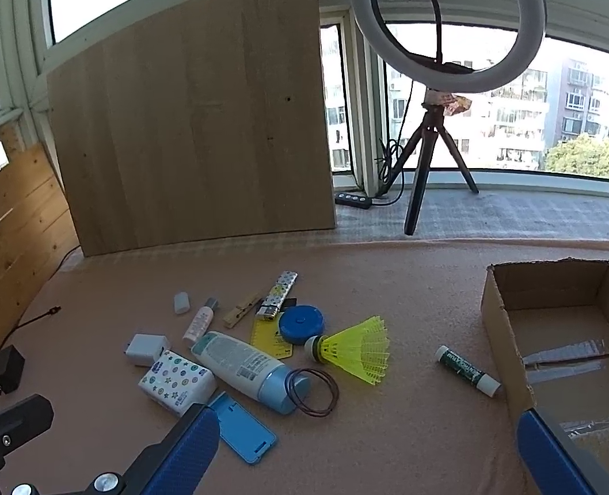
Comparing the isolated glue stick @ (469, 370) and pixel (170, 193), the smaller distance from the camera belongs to the isolated glue stick @ (469, 370).
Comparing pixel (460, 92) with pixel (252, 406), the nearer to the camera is pixel (252, 406).
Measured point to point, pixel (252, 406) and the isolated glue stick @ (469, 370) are 20.8 centimeters apart.
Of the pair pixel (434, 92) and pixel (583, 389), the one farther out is pixel (434, 92).
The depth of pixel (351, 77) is 52.9 centimeters.
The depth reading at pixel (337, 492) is 22.9 centimeters.
